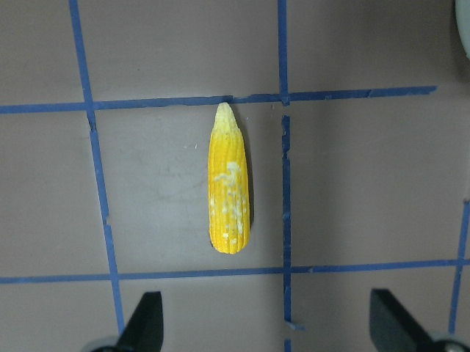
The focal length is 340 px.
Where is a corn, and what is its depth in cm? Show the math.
Location: (228, 174)
Endpoints: (224, 102), (230, 253)
Span in pixels = √((230 - 224)² + (253 - 102)²) = 151 px
True span ≈ 18.5 cm
Depth = focal length × true span / span in pixels = 340 × 18.5 / 151 = 41.7 cm
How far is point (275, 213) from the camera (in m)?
0.46
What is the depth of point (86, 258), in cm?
47.1
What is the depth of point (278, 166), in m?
0.44
